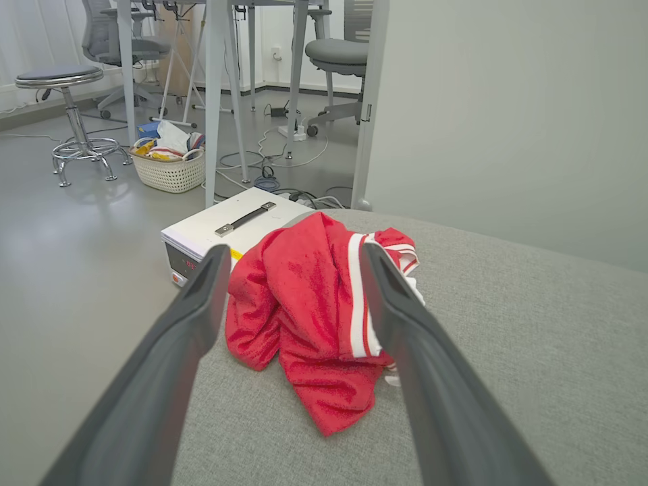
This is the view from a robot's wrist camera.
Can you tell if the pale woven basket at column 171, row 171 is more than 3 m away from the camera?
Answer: Nope.
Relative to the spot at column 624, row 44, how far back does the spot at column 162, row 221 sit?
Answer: 0.667 m.
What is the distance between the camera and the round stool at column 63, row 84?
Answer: 1.107 m.
